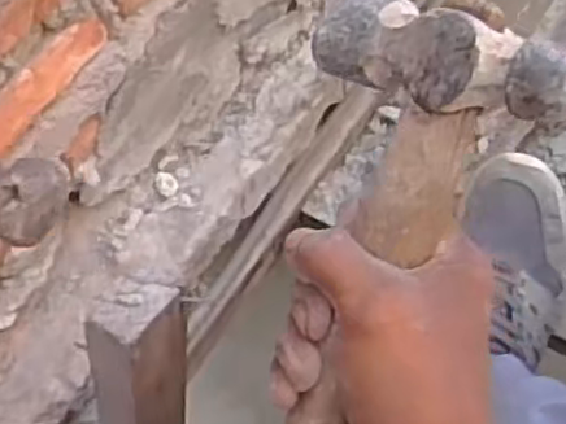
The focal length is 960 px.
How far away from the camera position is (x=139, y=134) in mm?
816

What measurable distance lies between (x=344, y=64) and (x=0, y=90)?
0.358 meters

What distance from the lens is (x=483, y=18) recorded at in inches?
14.18

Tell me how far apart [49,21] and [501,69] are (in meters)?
0.425

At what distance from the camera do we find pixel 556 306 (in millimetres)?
872

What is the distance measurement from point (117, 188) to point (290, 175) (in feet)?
0.597

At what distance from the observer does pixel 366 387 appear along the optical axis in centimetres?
36.4

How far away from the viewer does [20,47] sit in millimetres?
675

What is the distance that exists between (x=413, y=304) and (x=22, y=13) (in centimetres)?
39.9

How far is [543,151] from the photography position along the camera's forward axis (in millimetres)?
1036

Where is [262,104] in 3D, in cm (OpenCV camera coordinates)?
(-1.8, -9.9, 89.0)

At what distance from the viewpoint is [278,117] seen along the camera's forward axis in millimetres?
889

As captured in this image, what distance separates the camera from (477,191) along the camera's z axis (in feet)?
2.895

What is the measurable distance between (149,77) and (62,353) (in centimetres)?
23.3

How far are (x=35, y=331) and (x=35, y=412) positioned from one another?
63mm

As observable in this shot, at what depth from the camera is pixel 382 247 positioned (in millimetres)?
380

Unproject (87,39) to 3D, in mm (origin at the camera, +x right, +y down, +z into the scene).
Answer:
(-142, -127, 726)

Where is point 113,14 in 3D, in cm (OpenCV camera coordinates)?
(-12.5, -14.8, 73.6)
